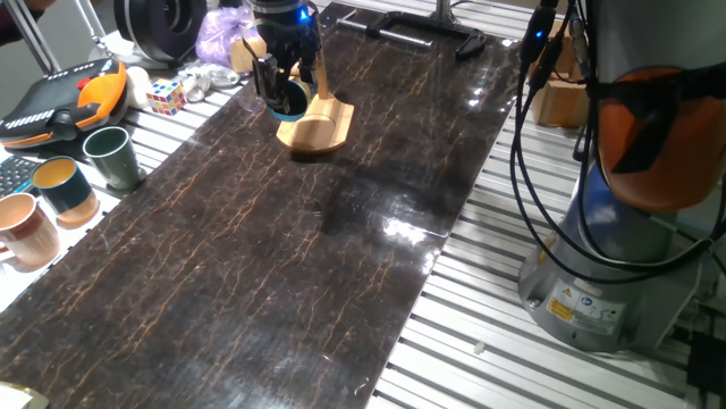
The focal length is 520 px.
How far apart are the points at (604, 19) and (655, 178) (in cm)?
15.2
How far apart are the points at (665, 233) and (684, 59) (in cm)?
16.8
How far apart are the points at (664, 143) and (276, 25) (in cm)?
49.0
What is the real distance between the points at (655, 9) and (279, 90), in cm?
49.4
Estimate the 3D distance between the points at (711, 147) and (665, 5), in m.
0.13
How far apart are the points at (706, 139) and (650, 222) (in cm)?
9.3
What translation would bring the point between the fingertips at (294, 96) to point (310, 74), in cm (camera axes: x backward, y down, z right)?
-1.1, -3.7, 2.4
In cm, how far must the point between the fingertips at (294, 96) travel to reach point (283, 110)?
4.9
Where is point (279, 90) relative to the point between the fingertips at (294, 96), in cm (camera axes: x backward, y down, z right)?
6.7, 0.6, -1.3
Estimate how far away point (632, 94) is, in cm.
46.8
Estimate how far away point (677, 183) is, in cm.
47.2
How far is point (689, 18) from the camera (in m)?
0.43
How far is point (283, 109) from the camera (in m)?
0.80
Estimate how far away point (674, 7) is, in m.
0.43
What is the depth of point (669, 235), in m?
0.51
